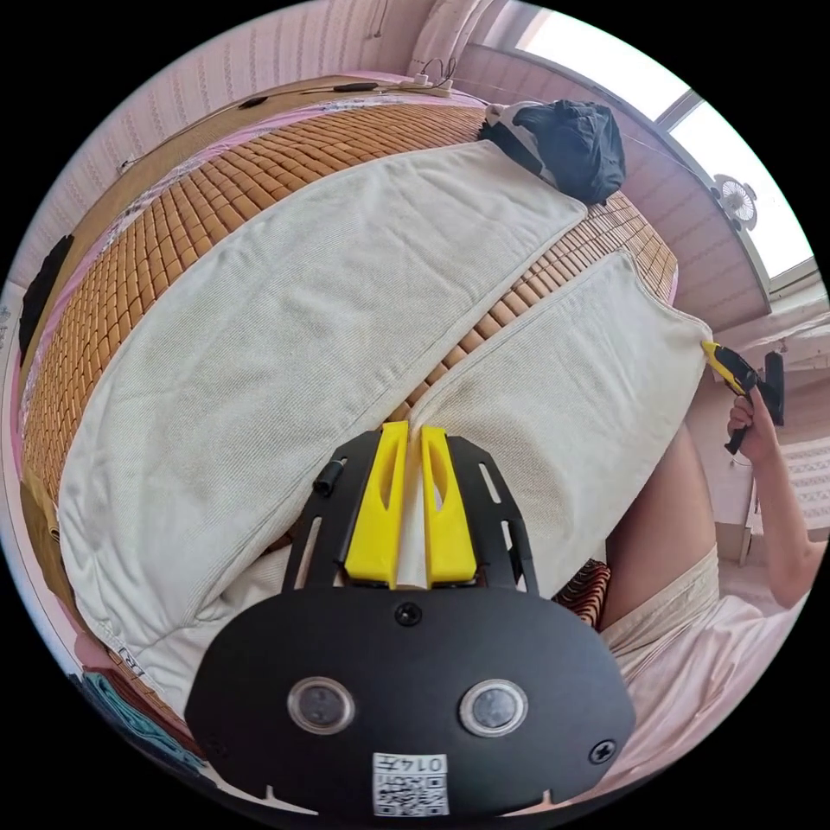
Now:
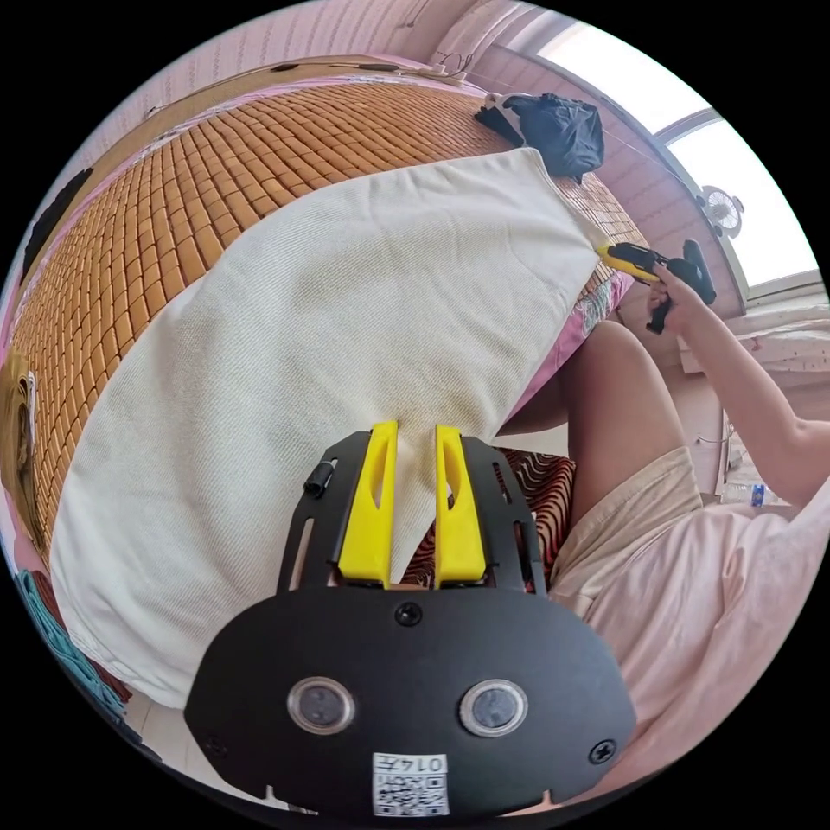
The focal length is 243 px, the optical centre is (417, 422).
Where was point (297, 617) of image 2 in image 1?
on the gripper
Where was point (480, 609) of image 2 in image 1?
on the gripper
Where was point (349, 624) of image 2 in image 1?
on the gripper
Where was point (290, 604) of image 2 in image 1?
on the gripper
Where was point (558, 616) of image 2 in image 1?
on the gripper
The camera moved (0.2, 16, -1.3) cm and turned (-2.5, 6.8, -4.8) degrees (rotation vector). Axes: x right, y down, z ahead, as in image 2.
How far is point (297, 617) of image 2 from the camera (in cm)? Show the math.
Match in image 1: it moves with the camera, so can't triangulate
Depth: about 4.2 cm
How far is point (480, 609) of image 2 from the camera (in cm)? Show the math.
Match in image 1: it moves with the camera, so can't triangulate
Depth: about 4.6 cm
